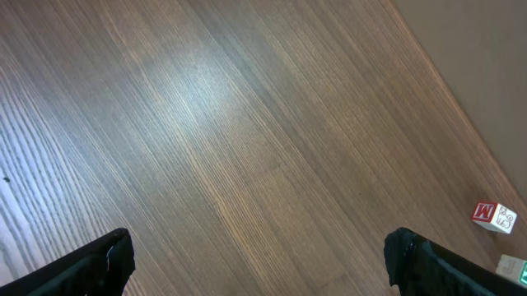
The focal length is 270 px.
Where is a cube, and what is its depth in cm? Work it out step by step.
Pixel: (492, 216)
Opposite edges: (489, 229), (499, 204)
Apparent size = √((499 − 489)² + (229 − 204)²) = 27 px
Physical size ≈ 3.7 cm
Distance = focal length × physical size ÷ apparent size = 270 × 3.7 ÷ 27 = 37.0 cm
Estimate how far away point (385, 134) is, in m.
0.377
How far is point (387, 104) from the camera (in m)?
0.384
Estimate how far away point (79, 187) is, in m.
0.322
